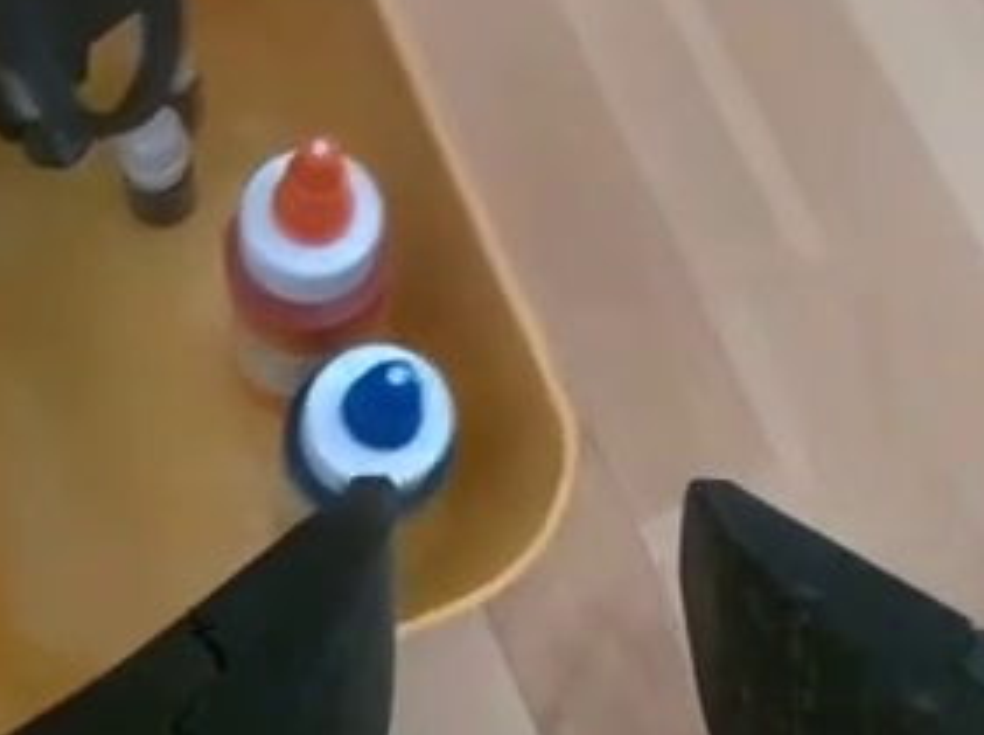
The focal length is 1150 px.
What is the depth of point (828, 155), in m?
0.354
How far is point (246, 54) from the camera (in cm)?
33.0
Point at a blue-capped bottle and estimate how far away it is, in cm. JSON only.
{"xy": [376, 411], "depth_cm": 20.7}
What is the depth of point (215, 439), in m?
0.299
